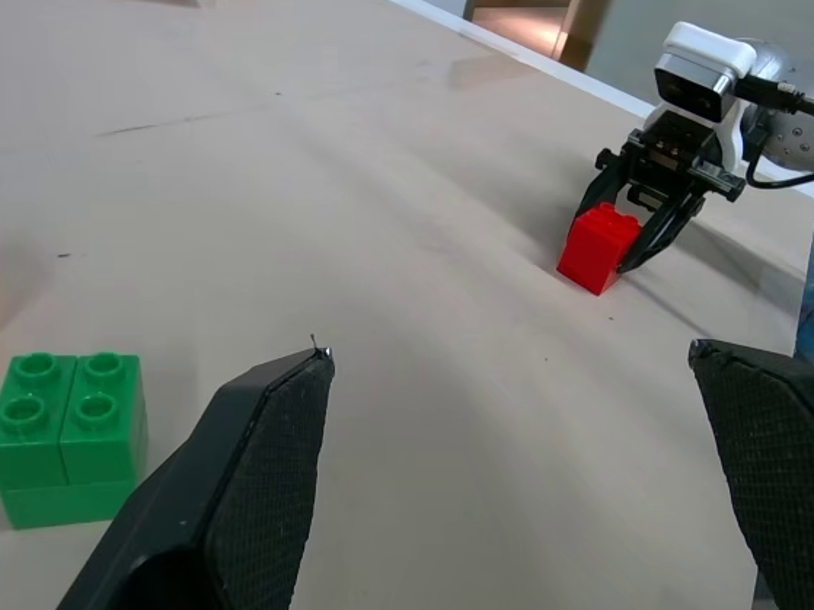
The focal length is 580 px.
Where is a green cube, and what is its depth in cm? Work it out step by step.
Position in the image: (37, 385)
Edges: (29, 487), (38, 353)
Size in pixels = sqrt((38 - 29)^2 + (487 - 353)^2) = 134 px
True size ≈ 3.7 cm
Distance from the camera = focal length * true size / size in pixels = 580 * 3.7 / 134 = 16.0 cm
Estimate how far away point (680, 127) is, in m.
0.340
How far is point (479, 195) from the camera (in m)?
0.401
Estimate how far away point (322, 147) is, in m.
0.384
